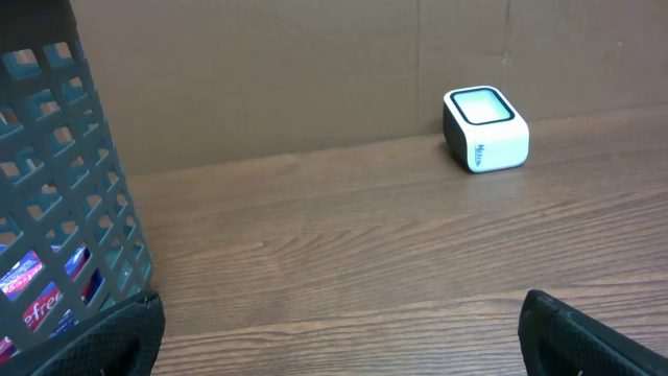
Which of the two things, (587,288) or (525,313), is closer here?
(525,313)

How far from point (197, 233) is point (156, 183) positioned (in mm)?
216

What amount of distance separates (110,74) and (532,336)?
0.688 meters

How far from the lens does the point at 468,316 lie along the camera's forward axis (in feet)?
0.932

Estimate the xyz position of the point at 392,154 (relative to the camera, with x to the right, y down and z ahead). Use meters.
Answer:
(0.096, -0.060, 0.578)

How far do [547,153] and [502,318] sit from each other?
0.342 m

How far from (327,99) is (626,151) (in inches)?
18.34

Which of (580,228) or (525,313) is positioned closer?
(525,313)

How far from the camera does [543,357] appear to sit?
78 millimetres

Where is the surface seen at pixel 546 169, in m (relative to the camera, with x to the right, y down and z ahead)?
(0.296, -0.028, 0.474)

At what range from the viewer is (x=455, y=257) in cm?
34.7

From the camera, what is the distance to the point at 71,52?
238mm

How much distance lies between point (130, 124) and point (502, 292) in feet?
2.095

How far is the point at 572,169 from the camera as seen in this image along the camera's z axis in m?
0.466

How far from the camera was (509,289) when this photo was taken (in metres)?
0.304

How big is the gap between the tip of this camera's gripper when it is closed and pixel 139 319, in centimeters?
5.0

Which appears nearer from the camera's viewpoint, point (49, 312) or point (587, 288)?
point (49, 312)

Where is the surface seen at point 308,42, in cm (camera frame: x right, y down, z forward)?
(-4.6, -24.1, 55.4)

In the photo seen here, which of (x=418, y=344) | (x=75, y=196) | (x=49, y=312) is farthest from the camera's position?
(x=418, y=344)

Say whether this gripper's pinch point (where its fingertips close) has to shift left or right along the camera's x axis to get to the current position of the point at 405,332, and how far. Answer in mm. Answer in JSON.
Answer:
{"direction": "right", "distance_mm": 58}

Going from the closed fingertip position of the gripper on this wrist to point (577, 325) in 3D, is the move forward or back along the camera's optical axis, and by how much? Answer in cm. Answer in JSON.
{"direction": "back", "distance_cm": 2.5}

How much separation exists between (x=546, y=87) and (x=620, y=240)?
14.20 inches

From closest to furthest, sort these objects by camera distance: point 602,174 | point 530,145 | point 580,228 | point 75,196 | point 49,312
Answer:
point 49,312
point 75,196
point 580,228
point 602,174
point 530,145

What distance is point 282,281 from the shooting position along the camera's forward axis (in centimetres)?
34.6

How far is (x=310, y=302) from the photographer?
1.045 ft

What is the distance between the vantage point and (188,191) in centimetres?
54.9

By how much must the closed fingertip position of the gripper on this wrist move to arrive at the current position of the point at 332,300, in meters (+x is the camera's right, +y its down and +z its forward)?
(-0.003, 0.070, 0.223)
